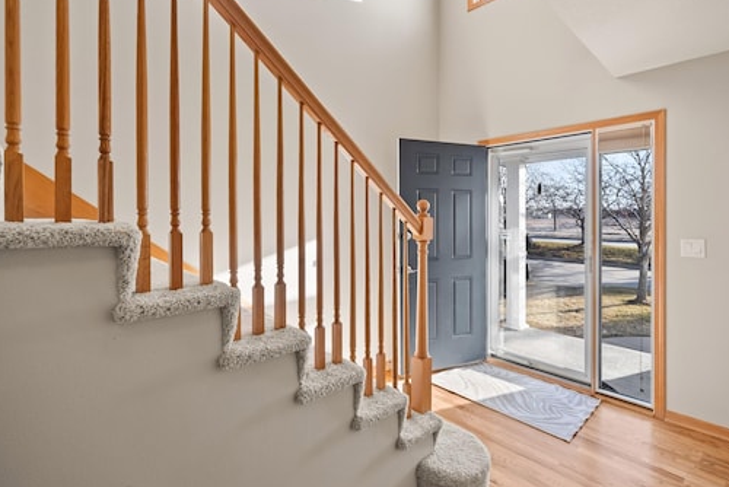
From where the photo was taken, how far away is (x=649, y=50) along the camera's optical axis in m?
2.47

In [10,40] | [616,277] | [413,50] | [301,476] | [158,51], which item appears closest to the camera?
[10,40]

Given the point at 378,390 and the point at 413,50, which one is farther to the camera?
the point at 413,50

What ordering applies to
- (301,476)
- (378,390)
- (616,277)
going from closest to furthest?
1. (301,476)
2. (378,390)
3. (616,277)

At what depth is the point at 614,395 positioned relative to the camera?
3182 millimetres

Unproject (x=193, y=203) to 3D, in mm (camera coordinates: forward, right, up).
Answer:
(2775, -1085, 261)

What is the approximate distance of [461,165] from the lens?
3.79 meters

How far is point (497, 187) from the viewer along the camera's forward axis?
3.97 m

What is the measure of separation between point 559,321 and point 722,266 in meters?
1.30

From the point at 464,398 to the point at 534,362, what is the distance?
0.91 meters

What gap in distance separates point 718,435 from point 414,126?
3.15 metres

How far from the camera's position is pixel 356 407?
68.1 inches

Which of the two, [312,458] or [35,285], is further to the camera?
[312,458]

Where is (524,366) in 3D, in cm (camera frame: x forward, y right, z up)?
(385, 142, -108)

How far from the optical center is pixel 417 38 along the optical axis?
13.1ft

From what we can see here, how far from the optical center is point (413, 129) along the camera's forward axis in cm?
401

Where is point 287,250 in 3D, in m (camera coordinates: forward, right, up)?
(3.21, -0.56, -0.04)

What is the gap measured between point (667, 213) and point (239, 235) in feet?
9.36

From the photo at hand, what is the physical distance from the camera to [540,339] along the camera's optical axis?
382 cm

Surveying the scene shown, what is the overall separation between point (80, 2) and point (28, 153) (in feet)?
2.88

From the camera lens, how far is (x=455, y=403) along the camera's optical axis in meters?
3.23

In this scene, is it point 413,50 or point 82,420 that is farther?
point 413,50

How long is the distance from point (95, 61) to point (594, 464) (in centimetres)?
359
